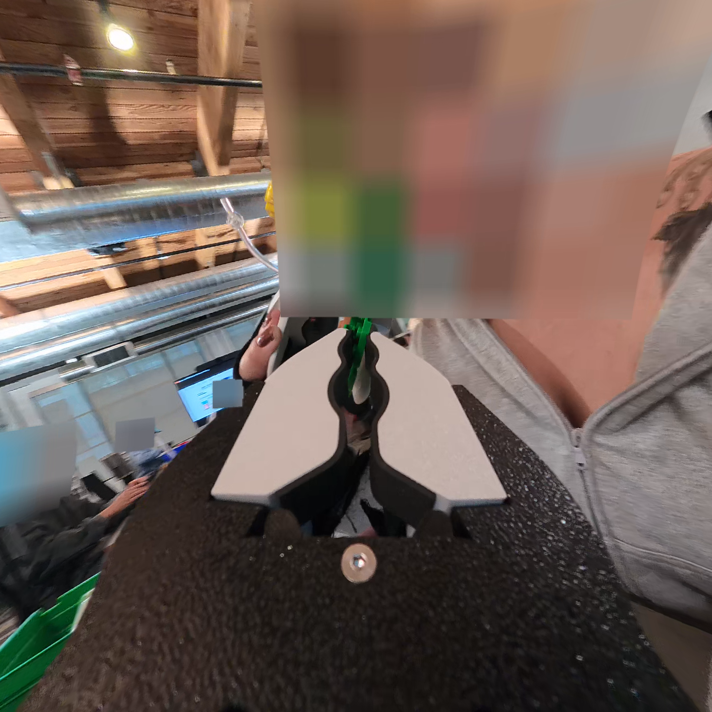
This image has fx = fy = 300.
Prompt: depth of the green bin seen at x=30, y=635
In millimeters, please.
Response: 473 mm

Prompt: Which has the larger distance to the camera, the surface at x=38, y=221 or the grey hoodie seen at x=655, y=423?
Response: the surface at x=38, y=221

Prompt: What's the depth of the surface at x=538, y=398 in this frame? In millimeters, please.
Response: 267 mm

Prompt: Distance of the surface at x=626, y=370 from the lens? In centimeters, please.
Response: 21.0 cm

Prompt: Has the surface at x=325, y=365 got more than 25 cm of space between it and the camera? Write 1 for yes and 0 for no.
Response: 0

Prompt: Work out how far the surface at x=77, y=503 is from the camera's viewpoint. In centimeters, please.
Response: 162.8 cm

